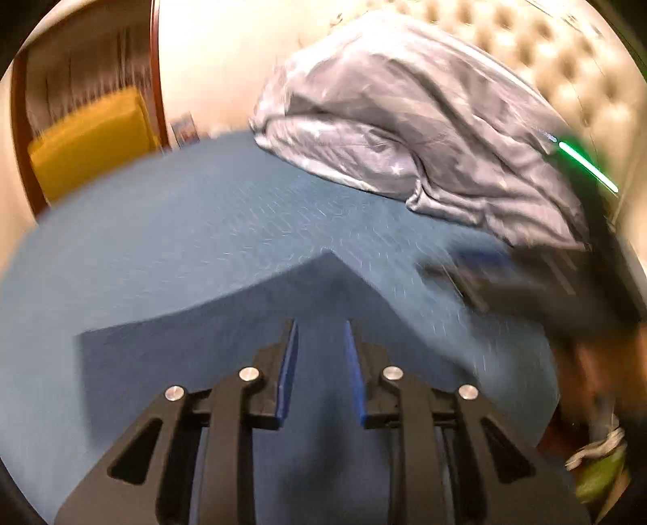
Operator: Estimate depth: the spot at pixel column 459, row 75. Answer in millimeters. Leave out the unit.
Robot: 320
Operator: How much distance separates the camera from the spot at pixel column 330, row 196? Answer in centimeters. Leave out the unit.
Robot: 47.7
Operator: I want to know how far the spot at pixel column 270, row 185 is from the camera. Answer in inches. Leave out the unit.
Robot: 20.4
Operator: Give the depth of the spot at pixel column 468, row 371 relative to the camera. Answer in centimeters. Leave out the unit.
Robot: 19.8
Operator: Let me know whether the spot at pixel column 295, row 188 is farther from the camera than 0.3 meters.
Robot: Yep.
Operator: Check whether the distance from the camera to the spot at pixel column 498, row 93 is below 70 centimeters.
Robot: Yep.
